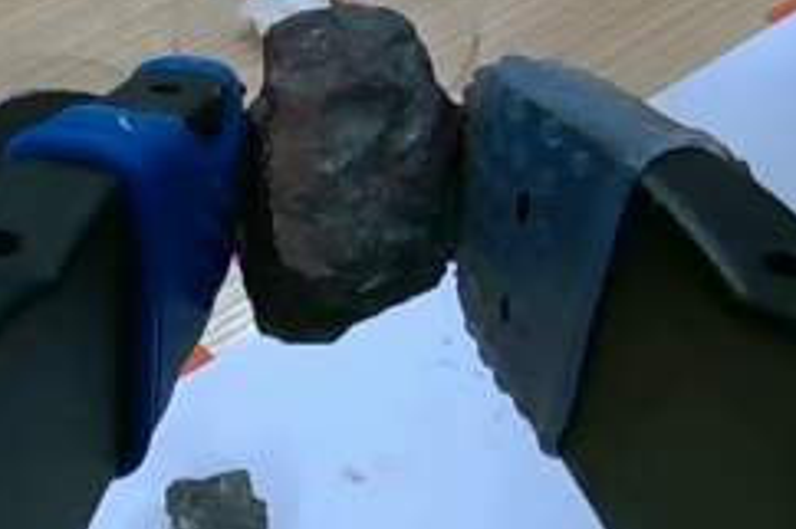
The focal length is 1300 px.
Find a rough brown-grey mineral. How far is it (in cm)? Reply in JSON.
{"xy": [360, 139], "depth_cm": 13.1}
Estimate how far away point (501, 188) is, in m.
0.129
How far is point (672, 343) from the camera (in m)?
0.104
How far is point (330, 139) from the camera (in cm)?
13.1
